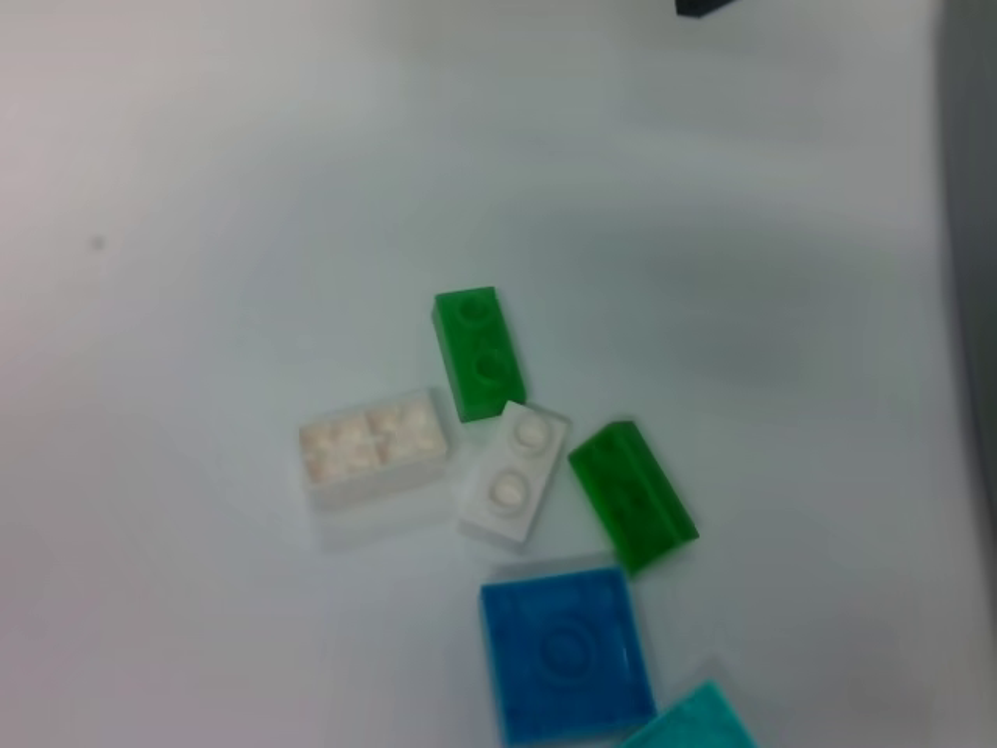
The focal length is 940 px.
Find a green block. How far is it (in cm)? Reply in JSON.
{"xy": [475, 343], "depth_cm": 23.0}
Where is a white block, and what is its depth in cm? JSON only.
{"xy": [382, 448], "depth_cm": 21.8}
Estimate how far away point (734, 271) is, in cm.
25.6
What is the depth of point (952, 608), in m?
0.223
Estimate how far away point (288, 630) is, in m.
0.200
